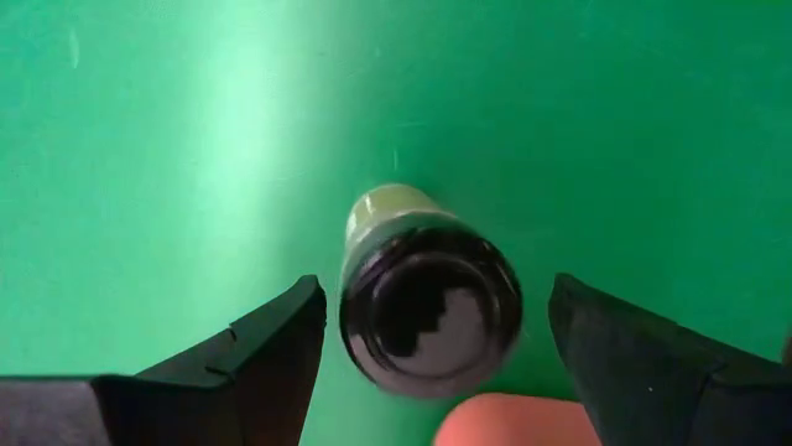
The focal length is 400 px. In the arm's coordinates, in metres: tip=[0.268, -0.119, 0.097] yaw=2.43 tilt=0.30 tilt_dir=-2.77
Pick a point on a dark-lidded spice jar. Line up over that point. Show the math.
Dark-lidded spice jar: pixel (430, 307)
Where the gripper would land: (436, 297)
Error right in the picture: about -0.006 m
Error up in the picture: about 0.002 m
Picture right, in the arm's axes = (cos(yaw), sin(yaw)) = (cos(2.43), sin(2.43)) = (-0.757, 0.653)
Picture up, in the arm's axes = (-sin(yaw), cos(yaw)) = (-0.653, -0.757)
Move = error right * picture right + error up * picture up = -0.006 * (-0.757, 0.653) + 0.002 * (-0.653, -0.757) = (0.003, -0.005) m
New position = tip + move = (0.268, -0.119) + (0.003, -0.005) = (0.271, -0.124) m
Length of the move = sqrt(0.003^2 + (-0.005)^2) = 0.006 m
Lined up before the move (within 0.02 m)? 0.006 < 0.02, so yes
